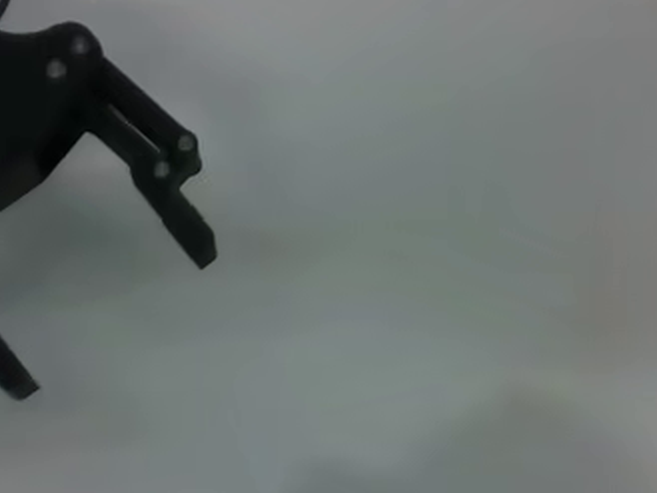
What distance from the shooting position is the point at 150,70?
461 millimetres

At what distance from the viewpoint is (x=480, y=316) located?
0.422 m

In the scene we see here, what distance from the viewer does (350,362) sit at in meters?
0.415

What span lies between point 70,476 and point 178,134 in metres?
0.126

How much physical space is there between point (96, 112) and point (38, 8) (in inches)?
5.25

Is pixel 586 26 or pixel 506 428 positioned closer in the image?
pixel 506 428

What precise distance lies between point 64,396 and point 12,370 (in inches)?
2.85

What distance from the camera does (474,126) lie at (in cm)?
45.2

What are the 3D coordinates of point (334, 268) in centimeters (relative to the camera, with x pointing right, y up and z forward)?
(0.2, -0.8, 42.9)

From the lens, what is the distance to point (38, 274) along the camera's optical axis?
16.81 inches

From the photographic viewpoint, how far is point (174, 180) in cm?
35.1

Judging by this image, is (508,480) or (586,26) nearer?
(508,480)

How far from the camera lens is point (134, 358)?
415 millimetres

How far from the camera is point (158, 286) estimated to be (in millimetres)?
426

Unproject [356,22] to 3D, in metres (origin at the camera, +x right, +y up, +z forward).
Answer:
(0.011, 0.086, 0.470)

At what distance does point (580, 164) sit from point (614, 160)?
0.013 metres

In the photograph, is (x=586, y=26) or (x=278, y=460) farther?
(x=586, y=26)

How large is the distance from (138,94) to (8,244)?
107 millimetres

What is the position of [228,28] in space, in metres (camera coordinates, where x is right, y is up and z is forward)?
(-0.038, 0.083, 0.469)

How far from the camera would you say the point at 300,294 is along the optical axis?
0.425 m

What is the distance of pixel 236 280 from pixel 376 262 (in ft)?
0.164
